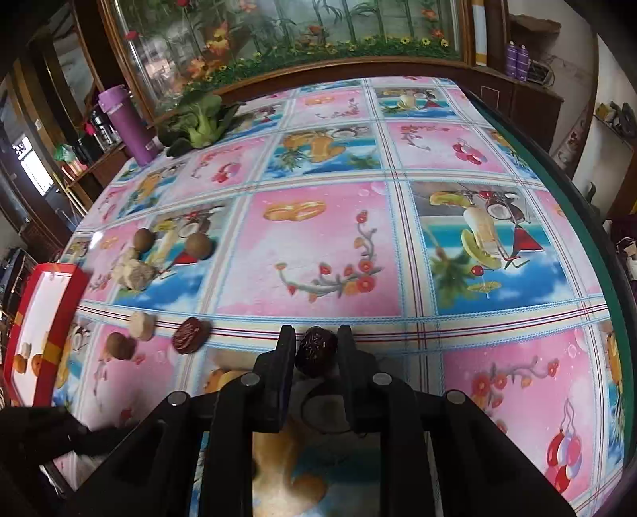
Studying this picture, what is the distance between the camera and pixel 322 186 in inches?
8.46

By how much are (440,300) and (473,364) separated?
0.044m

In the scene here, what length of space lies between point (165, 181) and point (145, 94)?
1300 mm

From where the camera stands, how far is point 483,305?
12.4cm

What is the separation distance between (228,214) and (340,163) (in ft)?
0.404

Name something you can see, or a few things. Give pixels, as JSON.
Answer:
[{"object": "bottle", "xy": [126, 123]}]

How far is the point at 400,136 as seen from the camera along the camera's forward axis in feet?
0.827

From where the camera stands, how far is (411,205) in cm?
18.2

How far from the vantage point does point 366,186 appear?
0.205 meters

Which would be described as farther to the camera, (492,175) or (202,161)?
(202,161)

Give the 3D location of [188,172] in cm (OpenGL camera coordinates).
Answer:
(-19.0, 14.4, -31.1)

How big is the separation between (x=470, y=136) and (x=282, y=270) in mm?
293

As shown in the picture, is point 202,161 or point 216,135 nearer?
point 202,161

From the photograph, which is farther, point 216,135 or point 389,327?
point 216,135

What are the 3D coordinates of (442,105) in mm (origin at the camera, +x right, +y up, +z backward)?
(210, 272, -300)

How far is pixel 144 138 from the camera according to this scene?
15.35 inches

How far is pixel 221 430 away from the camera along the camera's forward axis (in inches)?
2.10

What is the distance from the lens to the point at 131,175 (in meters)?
0.412
